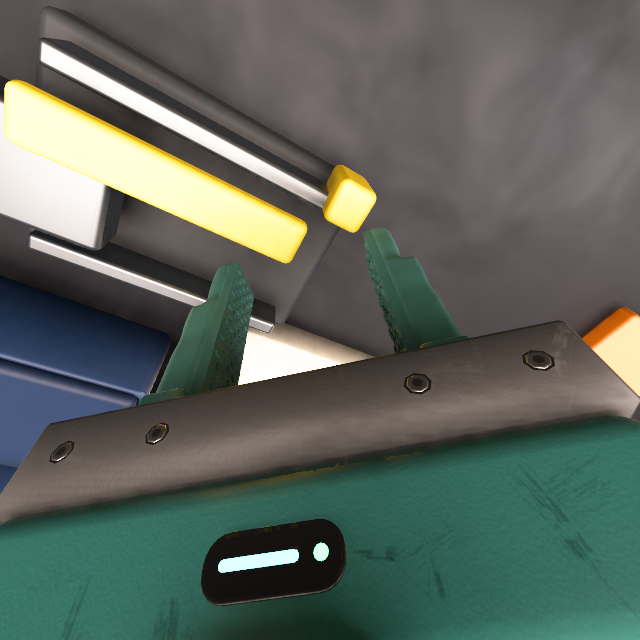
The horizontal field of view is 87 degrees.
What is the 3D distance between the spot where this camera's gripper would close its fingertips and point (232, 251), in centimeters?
4.1

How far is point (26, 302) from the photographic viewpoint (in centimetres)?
17.6

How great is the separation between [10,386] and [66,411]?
2.7 cm

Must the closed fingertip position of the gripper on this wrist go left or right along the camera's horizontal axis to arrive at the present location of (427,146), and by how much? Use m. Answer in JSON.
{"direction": "right", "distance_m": 0.058}

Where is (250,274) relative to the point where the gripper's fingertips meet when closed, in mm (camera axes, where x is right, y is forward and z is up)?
(-30, 23, -1)

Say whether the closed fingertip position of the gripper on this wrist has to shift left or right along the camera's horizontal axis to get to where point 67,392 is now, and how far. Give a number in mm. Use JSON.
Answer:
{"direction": "left", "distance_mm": 115}

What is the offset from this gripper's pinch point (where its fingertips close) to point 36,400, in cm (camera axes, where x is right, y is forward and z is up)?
(-13.4, 1.6, -6.4)

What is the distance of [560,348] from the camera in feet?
0.192

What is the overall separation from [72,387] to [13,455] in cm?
11.0

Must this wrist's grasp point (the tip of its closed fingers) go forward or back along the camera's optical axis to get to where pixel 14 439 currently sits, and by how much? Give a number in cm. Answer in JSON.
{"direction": "forward", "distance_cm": 4.8}

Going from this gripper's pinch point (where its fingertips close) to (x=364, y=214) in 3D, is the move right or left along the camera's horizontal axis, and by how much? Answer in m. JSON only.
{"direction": "right", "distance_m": 0.024}

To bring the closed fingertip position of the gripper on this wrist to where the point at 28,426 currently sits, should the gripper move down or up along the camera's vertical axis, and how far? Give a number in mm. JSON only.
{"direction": "down", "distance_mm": 84}

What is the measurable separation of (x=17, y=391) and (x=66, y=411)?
0.023m

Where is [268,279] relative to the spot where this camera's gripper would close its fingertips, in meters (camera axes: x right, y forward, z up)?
(-0.021, 0.026, -0.003)

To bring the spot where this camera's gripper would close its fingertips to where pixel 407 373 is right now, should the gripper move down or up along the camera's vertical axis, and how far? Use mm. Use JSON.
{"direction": "down", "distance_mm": 34}

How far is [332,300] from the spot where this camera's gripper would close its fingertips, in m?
0.059

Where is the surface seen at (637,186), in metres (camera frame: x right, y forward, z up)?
(0.169, 0.178, 0.071)

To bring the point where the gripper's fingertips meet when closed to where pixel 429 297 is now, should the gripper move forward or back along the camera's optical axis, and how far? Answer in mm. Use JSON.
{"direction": "back", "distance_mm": 54}

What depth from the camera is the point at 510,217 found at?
0.601ft

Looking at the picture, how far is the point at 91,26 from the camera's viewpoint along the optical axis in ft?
0.394
